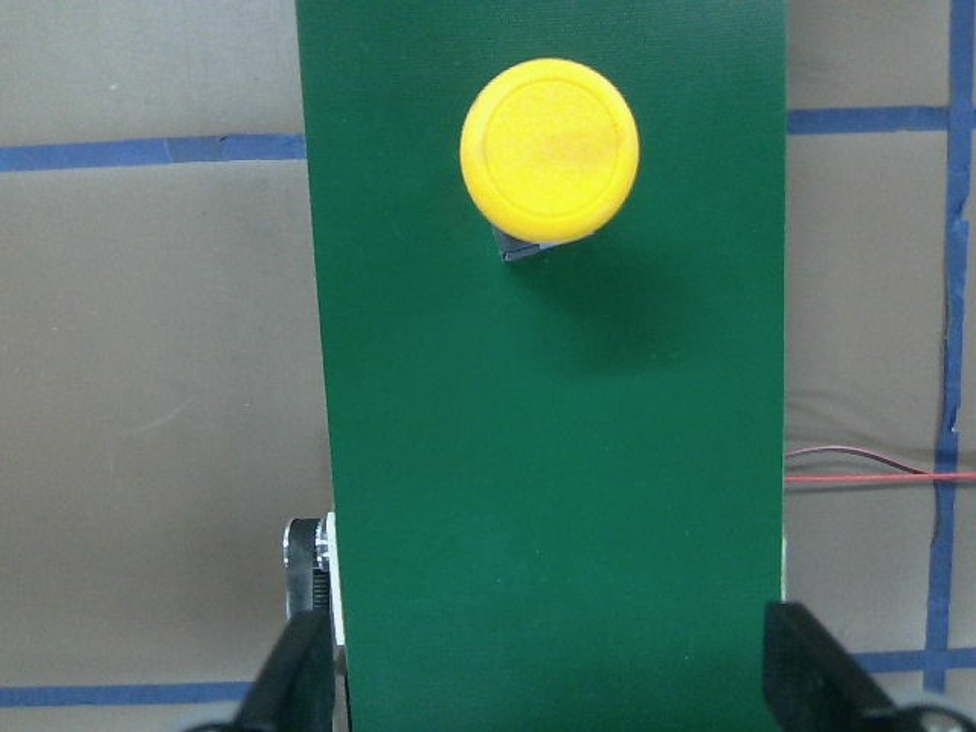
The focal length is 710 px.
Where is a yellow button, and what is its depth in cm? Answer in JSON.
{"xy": [551, 148], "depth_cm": 14.8}
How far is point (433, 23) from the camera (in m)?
0.214
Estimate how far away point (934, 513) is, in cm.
30.9
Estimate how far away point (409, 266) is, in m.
0.223
